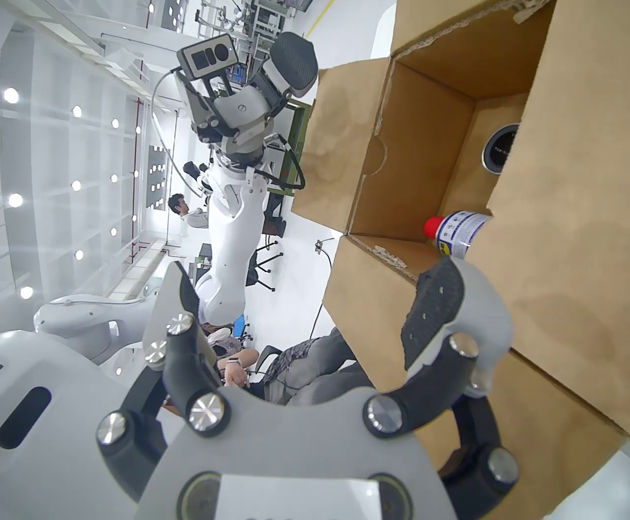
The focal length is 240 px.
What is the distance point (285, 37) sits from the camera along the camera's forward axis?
9.06 inches

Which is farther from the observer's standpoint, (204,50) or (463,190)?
(463,190)

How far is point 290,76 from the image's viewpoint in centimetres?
23.9

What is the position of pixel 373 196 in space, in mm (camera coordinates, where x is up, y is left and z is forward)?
(81, -98, 336)

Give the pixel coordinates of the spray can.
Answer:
(455, 228)

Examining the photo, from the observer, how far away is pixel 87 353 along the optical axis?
0.391 m

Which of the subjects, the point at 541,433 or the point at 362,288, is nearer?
the point at 541,433

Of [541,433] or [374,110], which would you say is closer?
[541,433]

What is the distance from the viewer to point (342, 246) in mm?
345

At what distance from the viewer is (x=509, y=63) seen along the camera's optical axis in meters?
0.211

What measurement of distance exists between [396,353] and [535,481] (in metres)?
0.124

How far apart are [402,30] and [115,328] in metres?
0.636

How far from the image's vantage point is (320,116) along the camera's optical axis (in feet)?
1.305

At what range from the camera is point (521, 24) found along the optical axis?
0.157 metres

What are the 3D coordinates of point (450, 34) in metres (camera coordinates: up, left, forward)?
(0.207, -0.138, 0.200)

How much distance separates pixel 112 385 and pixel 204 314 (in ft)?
0.685

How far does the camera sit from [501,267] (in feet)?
0.476

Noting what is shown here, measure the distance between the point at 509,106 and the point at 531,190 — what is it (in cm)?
24.0
